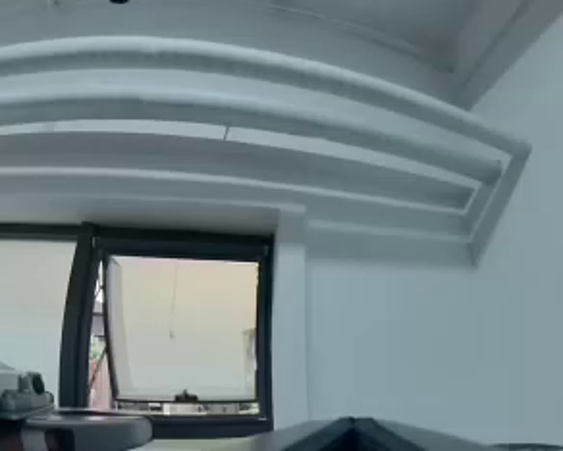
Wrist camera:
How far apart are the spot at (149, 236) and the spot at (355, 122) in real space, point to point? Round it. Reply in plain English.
In the real scene, the spot at (149, 236) and the spot at (355, 122) are separated by 107 centimeters, point to point.
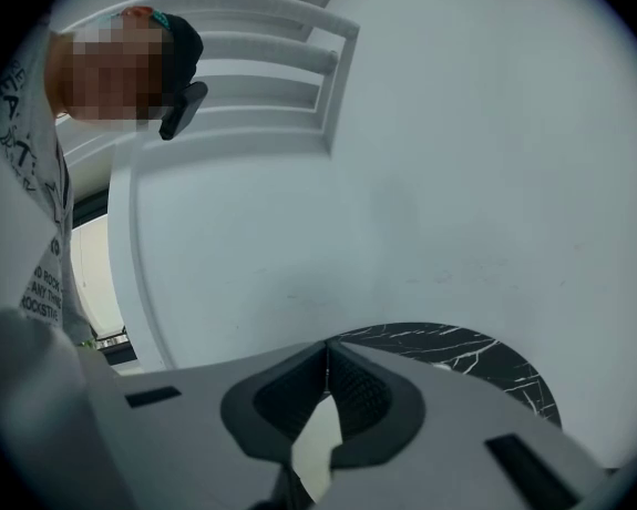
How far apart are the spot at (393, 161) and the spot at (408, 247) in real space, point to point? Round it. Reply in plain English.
In the real scene, the spot at (393, 161) and the spot at (408, 247) are separated by 33 centimeters, point to point.
